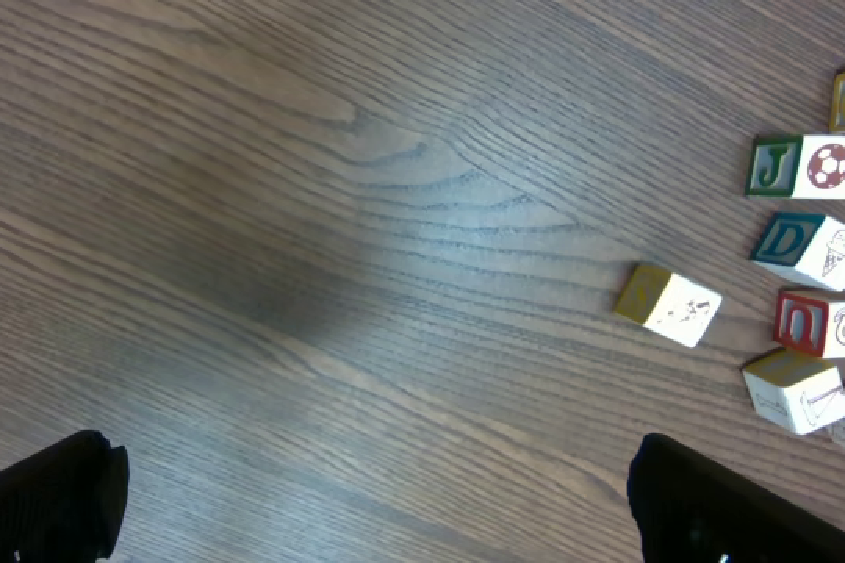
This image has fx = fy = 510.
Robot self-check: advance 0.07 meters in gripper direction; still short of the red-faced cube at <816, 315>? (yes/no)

yes

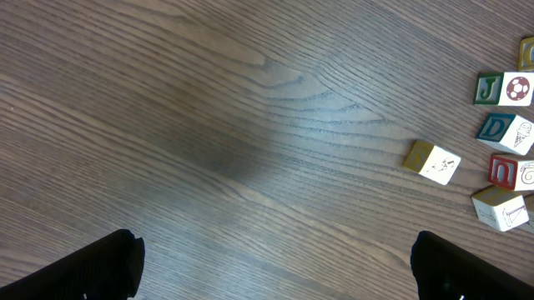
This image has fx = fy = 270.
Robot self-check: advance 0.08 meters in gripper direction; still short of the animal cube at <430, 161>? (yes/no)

yes

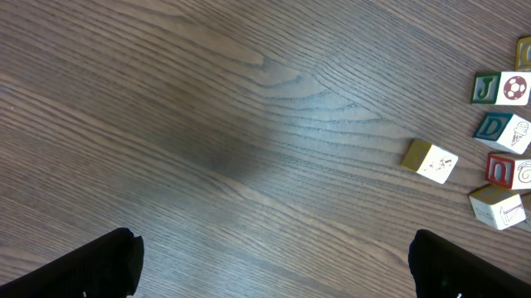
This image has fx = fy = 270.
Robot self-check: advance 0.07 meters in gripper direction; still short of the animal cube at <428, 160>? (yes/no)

yes

